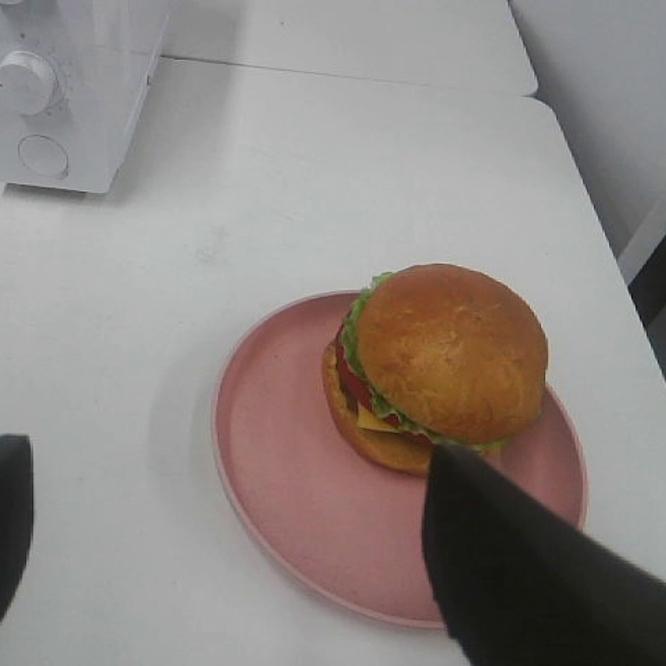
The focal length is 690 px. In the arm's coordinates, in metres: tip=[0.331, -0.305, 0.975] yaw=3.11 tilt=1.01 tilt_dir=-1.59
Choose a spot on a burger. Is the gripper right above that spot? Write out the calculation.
Burger: pixel (439, 366)
Where the gripper would land: below the picture
Offset right in the picture ≈ 0.092 m
Offset up in the picture ≈ 0.121 m
Picture right, in the arm's axes = (cos(yaw), sin(yaw)) = (cos(3.11), sin(3.11)) = (-1.000, 0.032)
Picture up, in the arm's axes = (-sin(yaw), cos(yaw)) = (-0.032, -1.000)
Move = offset right × picture right + offset up × picture up = 0.092 × (-1.000, 0.032) + 0.121 × (-0.032, -1.000) = (-0.096, -0.118) m
Target = tip + move = (0.331, -0.305) + (-0.096, -0.118) = (0.235, -0.423) m
Distance to move = √((-0.096)² + (-0.118)²) = 0.152 m
Lined up (within 0.02 m)? 0.152 ≥ 0.02, so no
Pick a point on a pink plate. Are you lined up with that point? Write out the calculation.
Pink plate: pixel (307, 486)
Where the gripper would land: below the picture
Offset right in the picture ≈ 0.037 m
Offset up in the picture ≈ 0.099 m
Picture right, in the arm's axes = (cos(yaw), sin(yaw)) = (cos(3.11), sin(3.11)) = (-1.000, 0.032)
Picture up, in the arm's axes = (-sin(yaw), cos(yaw)) = (-0.032, -1.000)
Move = offset right × picture right + offset up × picture up = 0.037 × (-1.000, 0.032) + 0.099 × (-0.032, -1.000) = (-0.040, -0.098) m
Target = tip + move = (0.331, -0.305) + (-0.040, -0.098) = (0.291, -0.403) m
Distance to move = √((-0.040)² + (-0.098)²) = 0.106 m
Lined up (within 0.02 m)? 0.106 ≥ 0.02, so no
